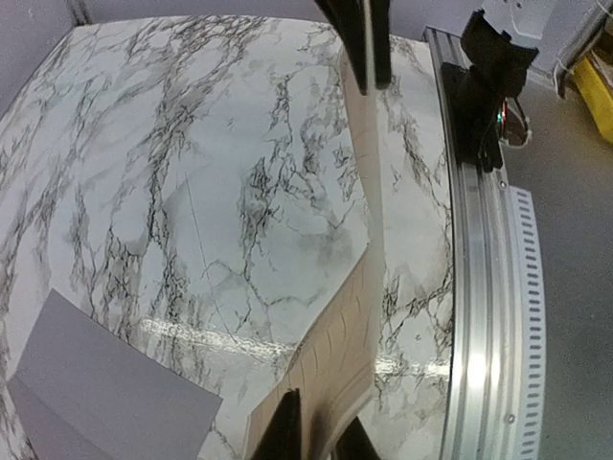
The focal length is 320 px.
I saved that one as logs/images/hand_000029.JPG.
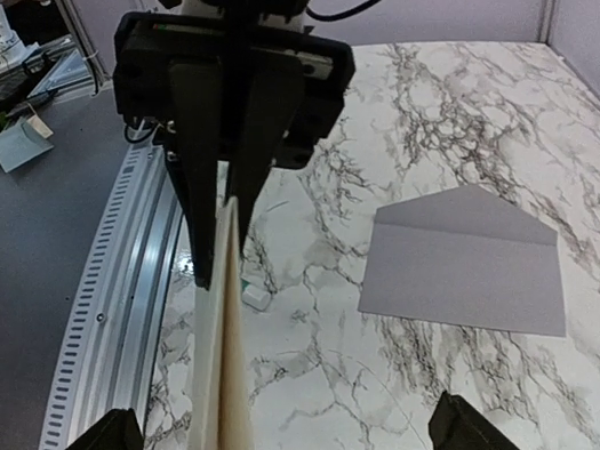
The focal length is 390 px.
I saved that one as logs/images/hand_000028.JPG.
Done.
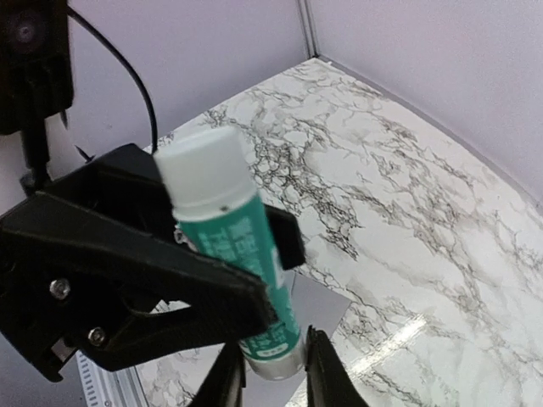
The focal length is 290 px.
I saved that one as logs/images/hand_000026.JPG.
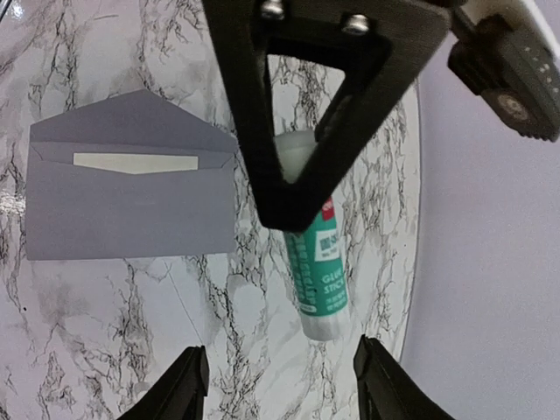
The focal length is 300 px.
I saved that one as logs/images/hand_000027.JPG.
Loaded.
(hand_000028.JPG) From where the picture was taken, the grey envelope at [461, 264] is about 39 centimetres away.
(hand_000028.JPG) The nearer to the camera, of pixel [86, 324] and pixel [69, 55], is pixel [86, 324].
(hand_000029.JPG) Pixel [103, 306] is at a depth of 27 centimetres.
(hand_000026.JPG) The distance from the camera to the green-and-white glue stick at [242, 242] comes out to 6 centimetres.
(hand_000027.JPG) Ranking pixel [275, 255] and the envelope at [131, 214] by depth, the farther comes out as pixel [275, 255].
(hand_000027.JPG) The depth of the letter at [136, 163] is 28 centimetres.
